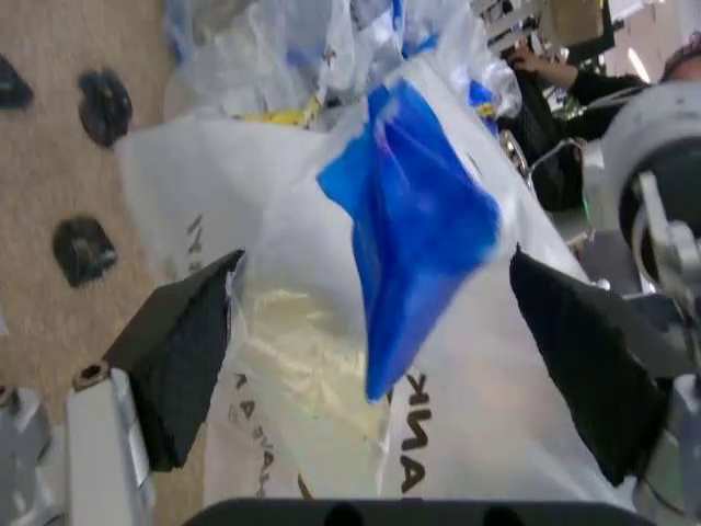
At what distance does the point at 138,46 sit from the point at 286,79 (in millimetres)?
214

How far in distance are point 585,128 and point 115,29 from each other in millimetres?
1681

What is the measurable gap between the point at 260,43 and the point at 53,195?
33.0cm

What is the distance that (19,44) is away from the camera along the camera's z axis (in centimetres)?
37.8

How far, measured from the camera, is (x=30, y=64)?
15.07 inches

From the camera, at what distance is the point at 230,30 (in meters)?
0.55

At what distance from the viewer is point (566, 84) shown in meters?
1.71

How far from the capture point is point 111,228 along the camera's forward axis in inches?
16.64

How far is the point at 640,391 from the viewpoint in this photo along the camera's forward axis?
0.247ft

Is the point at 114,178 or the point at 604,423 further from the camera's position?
the point at 114,178

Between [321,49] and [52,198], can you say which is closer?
[52,198]

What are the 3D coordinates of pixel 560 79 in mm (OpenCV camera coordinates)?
(1022, -669, 1717)

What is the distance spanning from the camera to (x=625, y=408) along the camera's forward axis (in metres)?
0.08

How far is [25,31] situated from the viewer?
0.39 metres

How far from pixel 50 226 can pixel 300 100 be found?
370mm

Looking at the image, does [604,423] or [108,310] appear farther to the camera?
[108,310]

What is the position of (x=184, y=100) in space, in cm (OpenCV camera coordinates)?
(-23.7, -17.5, 50.5)
